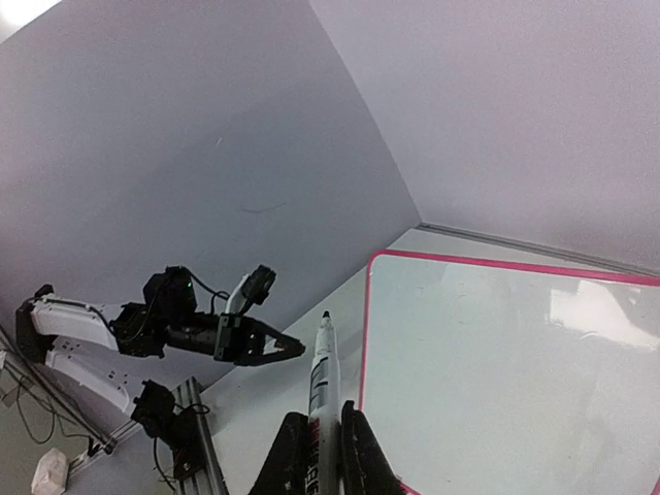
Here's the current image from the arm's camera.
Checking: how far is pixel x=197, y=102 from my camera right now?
That's 70.7 cm.
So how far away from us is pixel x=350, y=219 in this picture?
Somewhere near 91.3 cm.
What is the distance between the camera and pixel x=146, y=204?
It's 69.9 cm away.
